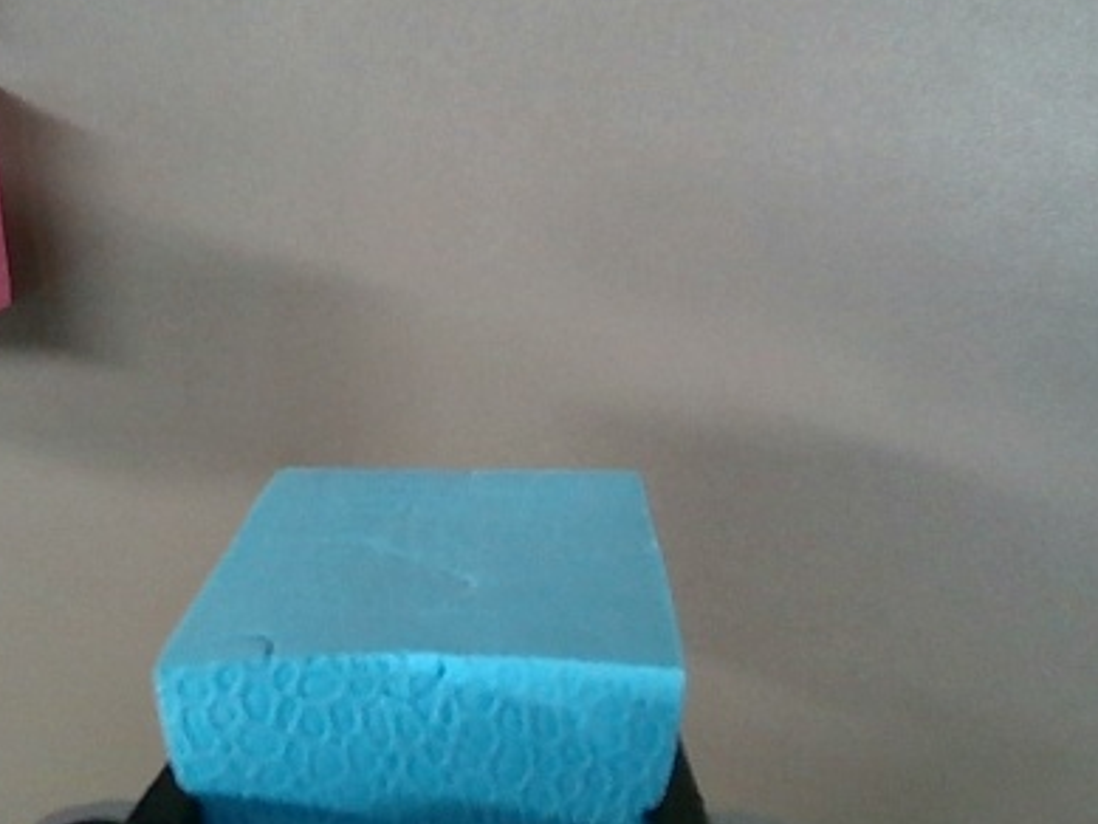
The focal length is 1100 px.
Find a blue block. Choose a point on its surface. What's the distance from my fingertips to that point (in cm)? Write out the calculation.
Where the fingertips would meet: pixel (439, 786), depth ≈ 16.4 cm
Blue block: pixel (421, 673), depth ≈ 12.1 cm
Forward = object depth - fingertip depth = 12.1 - 16.4 = -4.3 cm
Right of the fingertips ≈ 0.1 cm
Down from the fingertips ≈ -2.9 cm
Straight-line distance = sqrt(forward^2 + right^2 + down^2) = sqrt((-4.3)^2 + 0.1^2 + (-2.9)^2) = 5.2 cm
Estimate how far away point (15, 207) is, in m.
0.29
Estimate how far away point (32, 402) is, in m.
0.30
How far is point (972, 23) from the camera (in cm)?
26.2
